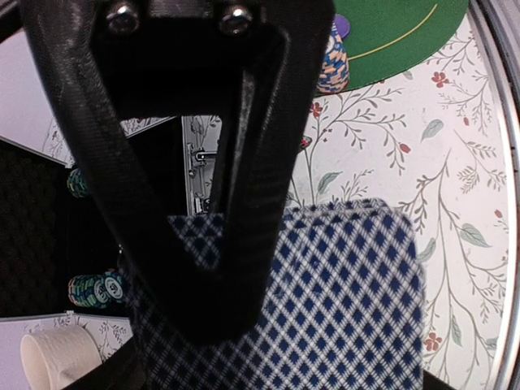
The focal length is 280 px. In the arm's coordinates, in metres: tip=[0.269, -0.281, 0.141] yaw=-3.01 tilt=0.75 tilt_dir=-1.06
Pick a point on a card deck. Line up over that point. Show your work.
Card deck: at (325, 301)
Where the gripper would land: (258, 331)
Gap right in the image ≈ 0.030 m
Gap up in the image ≈ 0.018 m
Image right, in the arm's axes = (cos(yaw), sin(yaw)) = (cos(-3.01), sin(-3.01)) = (-0.991, -0.131)
Image up, in the arm's axes = (-sin(yaw), cos(yaw)) = (0.131, -0.991)
Move = gap right · image right + gap up · image up = 0.030 · (-0.991, -0.131) + 0.018 · (0.131, -0.991) = (-0.027, -0.022) m
New position = tip + move = (0.269, -0.281) + (-0.027, -0.022) = (0.242, -0.303) m
Distance to move = √((-0.027)² + (-0.022)²) = 0.035 m
Lined up before moving (within 0.02 m)? 0.035 ≥ 0.02, so no
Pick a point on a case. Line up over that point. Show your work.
Case: at (49, 212)
Where the gripper would land: (258, 331)
Gap right in the image ≈ -0.312 m
Gap up in the image ≈ 0.072 m
Image right, in the arm's axes = (cos(yaw), sin(yaw)) = (cos(-3.01), sin(-3.01)) = (-0.991, -0.131)
Image up, in the arm's axes = (-sin(yaw), cos(yaw)) = (0.131, -0.991)
Move = gap right · image right + gap up · image up = -0.312 · (-0.991, -0.131) + 0.072 · (0.131, -0.991) = (0.319, -0.030) m
New position = tip + move = (0.269, -0.281) + (0.319, -0.030) = (0.588, -0.311) m
Distance to move = √(0.319² + (-0.030)²) = 0.320 m
Lined up before moving (within 0.02 m)? 0.320 ≥ 0.02, so no
